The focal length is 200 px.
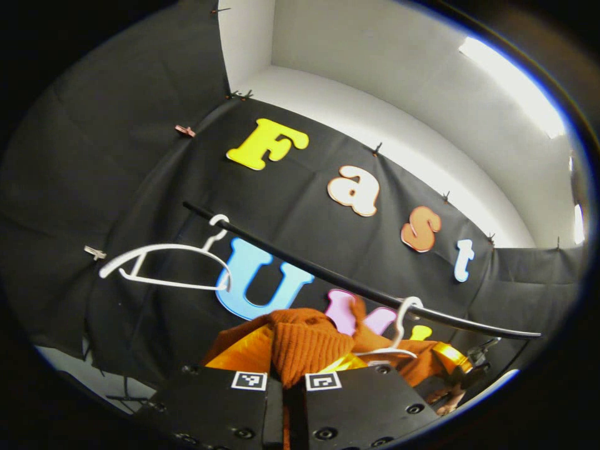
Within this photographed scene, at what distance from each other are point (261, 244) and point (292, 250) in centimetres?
39.3

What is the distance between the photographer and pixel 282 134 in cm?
86.8

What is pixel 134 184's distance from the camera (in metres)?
0.637

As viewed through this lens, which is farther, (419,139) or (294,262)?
(419,139)

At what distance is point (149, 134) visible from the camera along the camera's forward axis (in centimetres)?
58.6

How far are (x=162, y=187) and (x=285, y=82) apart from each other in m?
1.830

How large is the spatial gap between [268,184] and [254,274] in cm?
40.0

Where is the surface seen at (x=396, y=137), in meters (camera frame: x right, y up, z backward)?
(0.852, 0.859, -1.446)

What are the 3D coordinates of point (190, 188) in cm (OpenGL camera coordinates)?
(-46.1, 17.9, -74.2)

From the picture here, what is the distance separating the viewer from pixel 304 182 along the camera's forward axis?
806 mm

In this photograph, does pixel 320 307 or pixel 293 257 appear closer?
pixel 293 257

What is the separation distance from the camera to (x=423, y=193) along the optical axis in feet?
2.961

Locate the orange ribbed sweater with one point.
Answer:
(307, 344)

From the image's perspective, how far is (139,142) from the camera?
1.837 feet

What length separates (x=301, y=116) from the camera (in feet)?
3.133

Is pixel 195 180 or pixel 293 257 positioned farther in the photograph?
pixel 195 180

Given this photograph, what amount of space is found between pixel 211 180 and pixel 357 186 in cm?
63.1

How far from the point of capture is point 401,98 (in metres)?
1.462
